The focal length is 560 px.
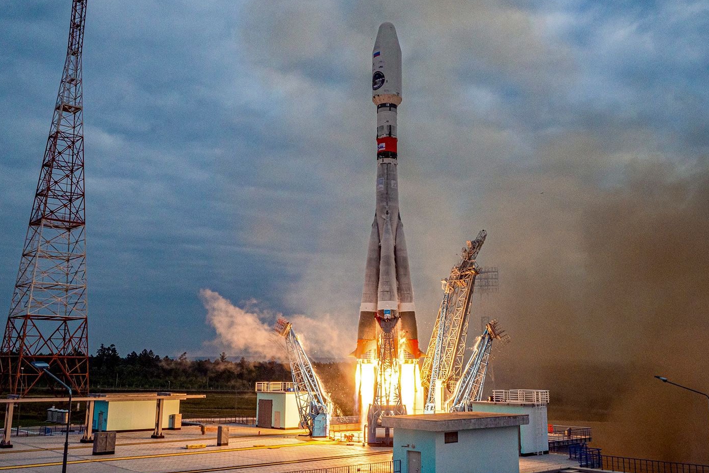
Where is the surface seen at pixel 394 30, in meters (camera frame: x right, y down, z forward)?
(4.16, -21.33, 57.98)

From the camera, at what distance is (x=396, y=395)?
48069 millimetres

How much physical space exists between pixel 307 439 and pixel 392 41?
39.1m

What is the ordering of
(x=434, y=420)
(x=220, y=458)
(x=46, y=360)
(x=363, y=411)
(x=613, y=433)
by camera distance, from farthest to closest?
(x=613, y=433), (x=46, y=360), (x=363, y=411), (x=220, y=458), (x=434, y=420)

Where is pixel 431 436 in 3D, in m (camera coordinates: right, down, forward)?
(4.24, 11.00, 30.88)

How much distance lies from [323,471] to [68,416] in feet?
55.6

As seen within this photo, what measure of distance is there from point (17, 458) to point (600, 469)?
37046 millimetres

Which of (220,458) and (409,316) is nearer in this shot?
(220,458)

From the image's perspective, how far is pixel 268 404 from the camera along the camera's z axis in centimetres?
5760

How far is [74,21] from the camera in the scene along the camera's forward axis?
215 feet

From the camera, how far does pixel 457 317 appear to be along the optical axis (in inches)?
2148

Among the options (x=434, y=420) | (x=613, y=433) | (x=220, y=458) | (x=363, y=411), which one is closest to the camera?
(x=434, y=420)

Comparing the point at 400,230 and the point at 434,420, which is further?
the point at 400,230

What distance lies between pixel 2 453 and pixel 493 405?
3550cm

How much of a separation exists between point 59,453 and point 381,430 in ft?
76.4

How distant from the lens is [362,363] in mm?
52840

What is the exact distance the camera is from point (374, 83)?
56.3 metres

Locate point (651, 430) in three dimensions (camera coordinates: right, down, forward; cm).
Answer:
(3626, 2359, 6751)

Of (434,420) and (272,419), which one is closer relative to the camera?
(434,420)

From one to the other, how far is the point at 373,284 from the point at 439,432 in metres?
24.6

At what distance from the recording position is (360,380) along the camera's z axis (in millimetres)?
53067

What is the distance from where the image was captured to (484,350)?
50.5m

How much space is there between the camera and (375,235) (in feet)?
181
